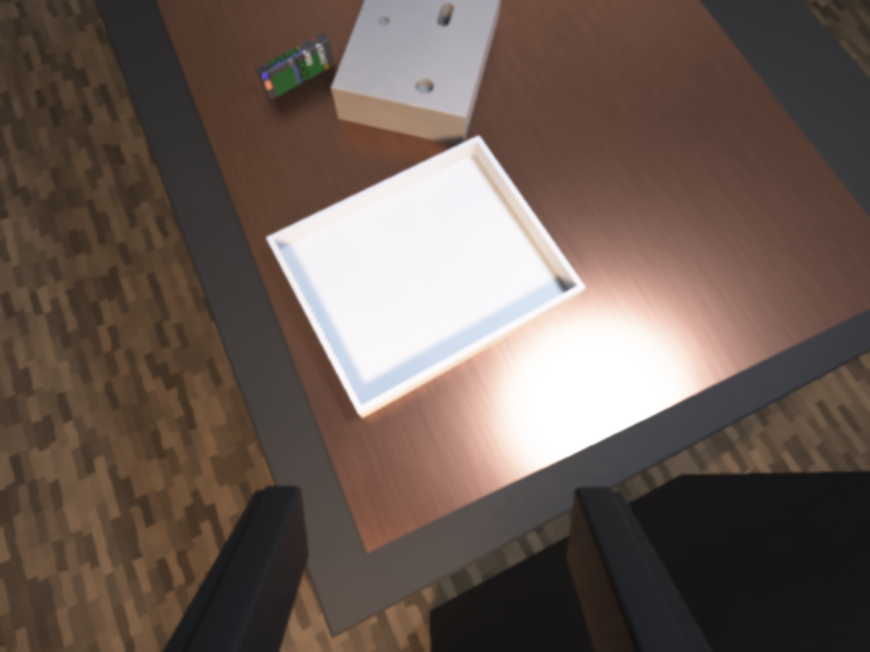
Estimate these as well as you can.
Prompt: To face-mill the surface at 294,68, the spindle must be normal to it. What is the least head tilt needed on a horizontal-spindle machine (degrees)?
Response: 1 deg.

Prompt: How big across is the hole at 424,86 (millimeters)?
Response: 14 millimeters.

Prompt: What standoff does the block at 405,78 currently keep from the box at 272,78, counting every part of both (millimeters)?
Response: 18 millimeters.

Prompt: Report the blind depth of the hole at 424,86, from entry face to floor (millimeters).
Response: 7 millimeters.

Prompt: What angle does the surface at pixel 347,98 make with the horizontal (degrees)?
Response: 89 deg.

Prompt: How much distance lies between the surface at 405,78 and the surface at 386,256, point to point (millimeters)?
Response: 131 millimeters.

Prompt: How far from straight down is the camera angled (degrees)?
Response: 17 deg.

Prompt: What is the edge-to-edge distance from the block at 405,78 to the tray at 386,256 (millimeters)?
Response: 9 millimeters.

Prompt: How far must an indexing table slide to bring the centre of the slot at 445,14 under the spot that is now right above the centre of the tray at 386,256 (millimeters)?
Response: 199 millimeters.

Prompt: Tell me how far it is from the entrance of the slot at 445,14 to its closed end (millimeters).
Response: 15 millimeters.

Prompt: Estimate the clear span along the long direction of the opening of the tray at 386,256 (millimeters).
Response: 161 millimeters.

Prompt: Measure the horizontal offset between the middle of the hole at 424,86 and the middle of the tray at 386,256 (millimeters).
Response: 132 millimeters.

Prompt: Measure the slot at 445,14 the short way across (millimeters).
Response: 10 millimeters.

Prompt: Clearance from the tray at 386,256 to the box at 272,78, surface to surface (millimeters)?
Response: 119 millimeters.

